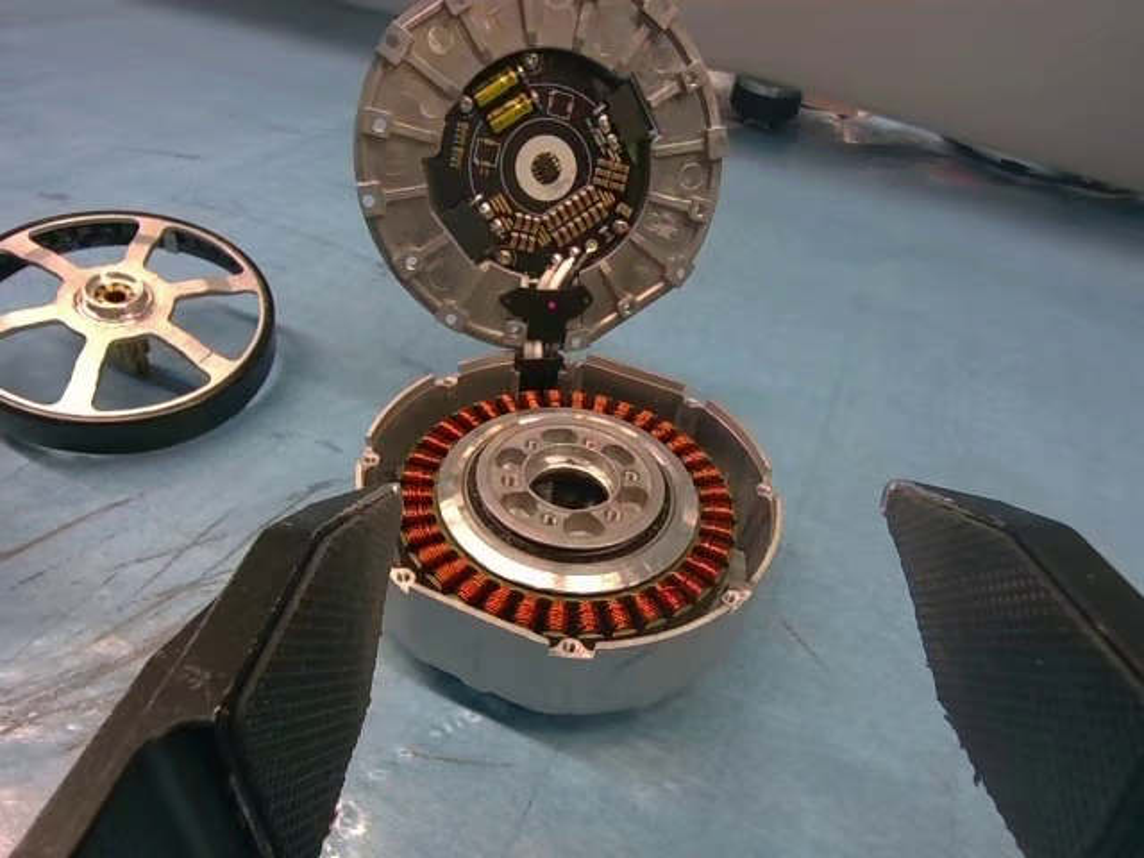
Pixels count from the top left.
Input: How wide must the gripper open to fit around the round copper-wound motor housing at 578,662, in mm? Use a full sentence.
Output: The true width of the round copper-wound motor housing at 578,662 is 93 mm.
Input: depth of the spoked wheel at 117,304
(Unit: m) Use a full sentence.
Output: In this image, the depth of the spoked wheel at 117,304 is roughly 0.206 m.
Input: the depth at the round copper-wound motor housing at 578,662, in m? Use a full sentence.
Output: The z-distance from the camera to the round copper-wound motor housing at 578,662 is 0.134 m.
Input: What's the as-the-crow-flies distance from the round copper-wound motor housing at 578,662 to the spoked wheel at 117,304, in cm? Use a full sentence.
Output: The distance separating the round copper-wound motor housing at 578,662 and the spoked wheel at 117,304 is roughly 17.2 cm.
